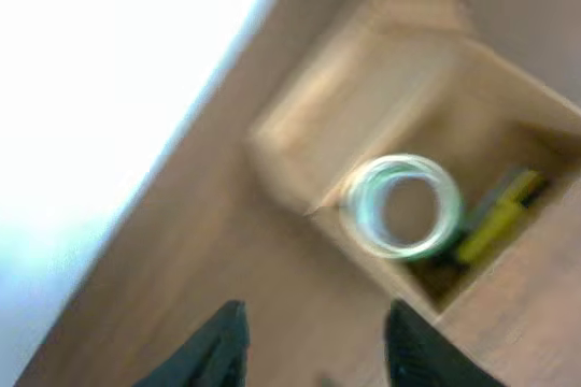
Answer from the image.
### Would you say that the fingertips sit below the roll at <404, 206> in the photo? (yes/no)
yes

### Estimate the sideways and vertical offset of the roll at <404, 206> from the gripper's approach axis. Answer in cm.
9.3 cm to the right; 11.6 cm down

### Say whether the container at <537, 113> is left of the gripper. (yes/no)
no

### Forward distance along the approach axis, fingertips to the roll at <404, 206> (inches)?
11.1 in

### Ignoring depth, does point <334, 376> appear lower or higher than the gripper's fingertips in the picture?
lower

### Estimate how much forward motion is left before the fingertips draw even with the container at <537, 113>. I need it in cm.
25.2 cm

